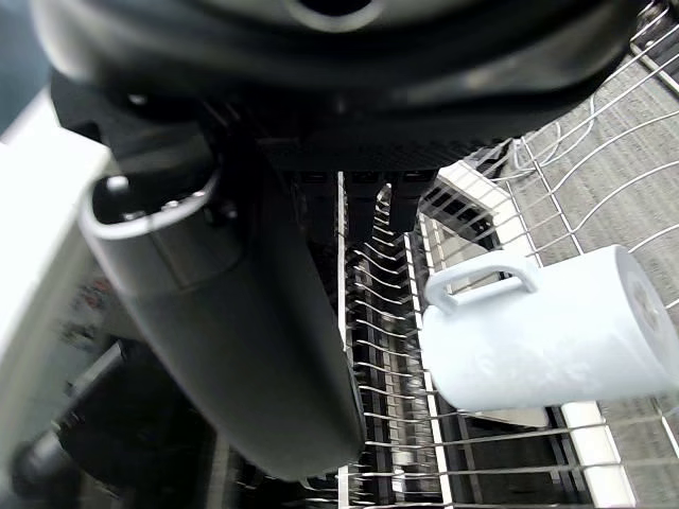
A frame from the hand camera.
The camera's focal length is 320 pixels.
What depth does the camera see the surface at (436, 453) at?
roughly 293 millimeters
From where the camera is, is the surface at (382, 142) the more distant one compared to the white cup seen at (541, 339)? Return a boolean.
false
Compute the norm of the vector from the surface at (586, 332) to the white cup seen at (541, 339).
roughly 20 millimeters
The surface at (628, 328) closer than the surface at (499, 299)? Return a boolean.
true
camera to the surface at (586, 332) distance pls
roughly 155 millimeters
